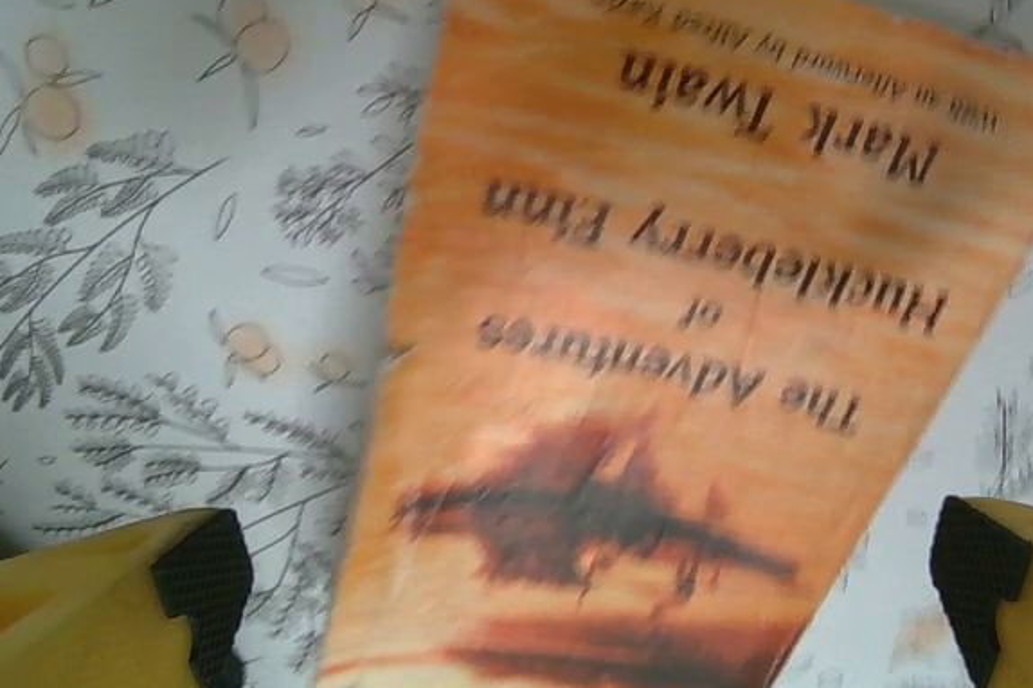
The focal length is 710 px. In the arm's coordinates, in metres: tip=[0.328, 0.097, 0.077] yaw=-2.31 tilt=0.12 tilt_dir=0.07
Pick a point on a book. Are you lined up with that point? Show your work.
Book: at (684, 343)
Going straight down, the gripper lands at: (604, 395)
Error right in the picture ≈ 0.015 m
Error up in the picture ≈ 0.009 m
Picture right, in the arm's axes = (cos(yaw), sin(yaw)) = (cos(-2.31), sin(-2.31)) = (-0.674, -0.739)
Picture up, in the arm's axes = (-sin(yaw), cos(yaw)) = (0.739, -0.674)
Move = error right × picture right + error up × picture up = 0.015 × (-0.674, -0.739) + 0.009 × (0.739, -0.674) = (-0.003, -0.017) m
New position = tip + move = (0.328, 0.097) + (-0.003, -0.017) = (0.325, 0.080) m
Length of the move = √((-0.003)² + (-0.017)²) = 0.017 m
Lined up (within 0.02 m)? 0.017 < 0.02, so yes
